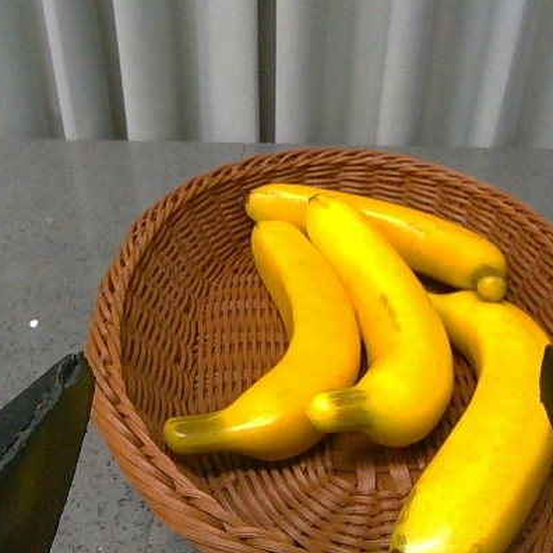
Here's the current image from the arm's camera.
In the pointing direction, the distance still to close between the jaws and the curved banana at <401, 395> is 96 millimeters.
In the tool frame, the up-or-down offset from the tool line to the yellow banana at <469, 503> is 107 millimeters down.
In the wrist view, the vertical jog that puts the tool tip in line with the curved banana at <401, 395> is 107 millimeters down.
The brown wicker basket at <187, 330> lies roughly 233 millimeters from the fingertips.
Relative to the jaws, the side-to-side position of the yellow banana at <469, 503> is 67 millimeters to the right.
